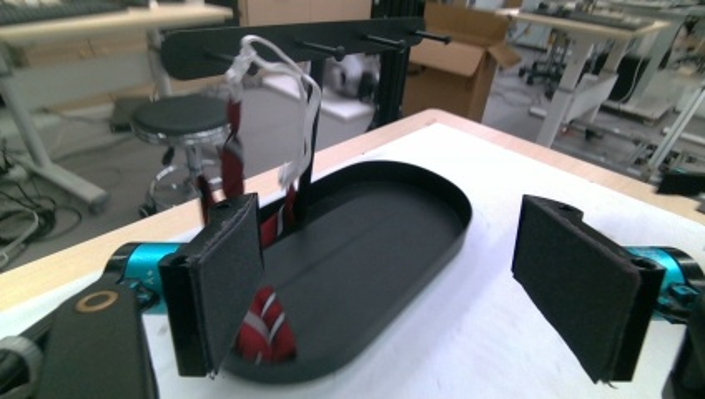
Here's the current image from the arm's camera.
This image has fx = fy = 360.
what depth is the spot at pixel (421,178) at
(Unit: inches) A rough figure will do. 17 in
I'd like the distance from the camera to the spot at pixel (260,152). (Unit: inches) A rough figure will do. 74 in
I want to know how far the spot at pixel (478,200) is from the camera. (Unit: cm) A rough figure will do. 44 cm
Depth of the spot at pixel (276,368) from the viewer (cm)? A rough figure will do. 22 cm
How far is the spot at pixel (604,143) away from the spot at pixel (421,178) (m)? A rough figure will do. 2.38 m
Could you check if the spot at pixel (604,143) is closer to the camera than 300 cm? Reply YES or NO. YES
